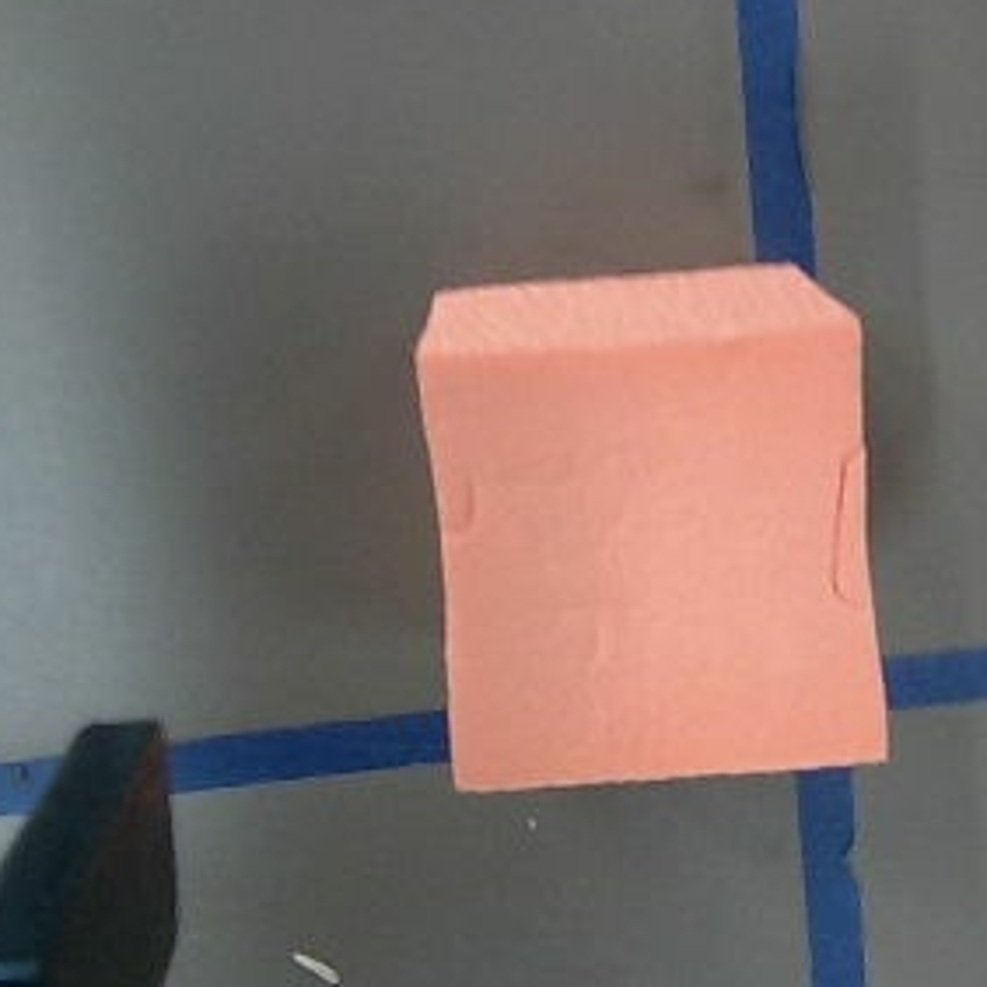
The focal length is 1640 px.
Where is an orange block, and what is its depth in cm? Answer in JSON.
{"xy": [638, 435], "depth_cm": 22.5}
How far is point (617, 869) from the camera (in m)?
0.296
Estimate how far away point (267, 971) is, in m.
0.298
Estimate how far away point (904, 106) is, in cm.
27.3
